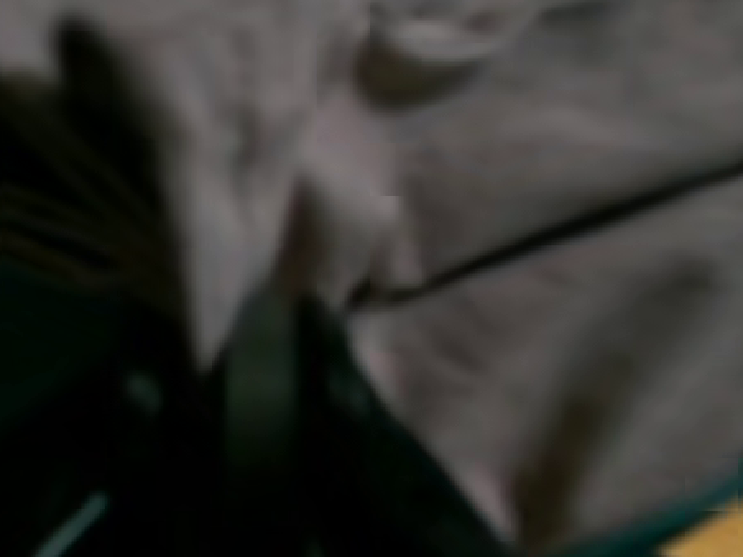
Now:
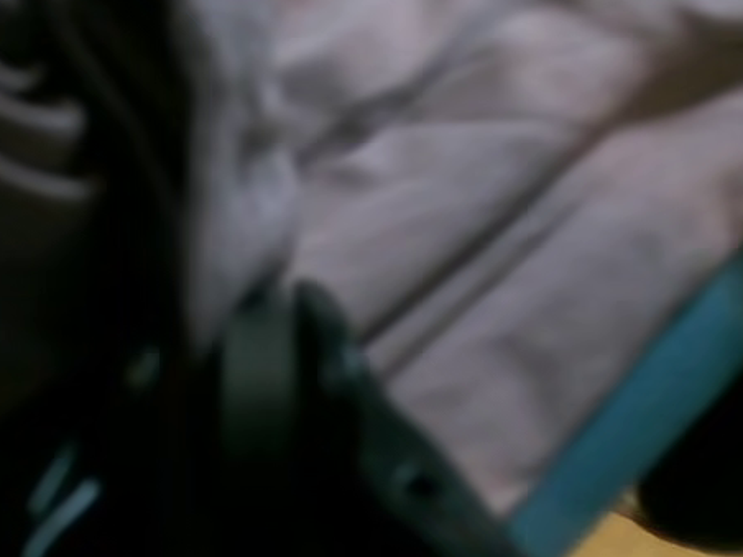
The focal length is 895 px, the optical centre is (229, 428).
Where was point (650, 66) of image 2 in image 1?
out of view
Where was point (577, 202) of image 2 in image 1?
out of view
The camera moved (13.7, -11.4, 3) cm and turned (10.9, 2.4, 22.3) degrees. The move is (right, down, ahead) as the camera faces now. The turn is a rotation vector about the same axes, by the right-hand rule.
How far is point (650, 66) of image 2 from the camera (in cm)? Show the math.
Match in image 1: out of view, so can't triangulate
Depth ≈ 25.1 cm
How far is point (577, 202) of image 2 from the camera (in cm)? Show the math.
Match in image 1: out of view, so can't triangulate
Depth ≈ 25.4 cm
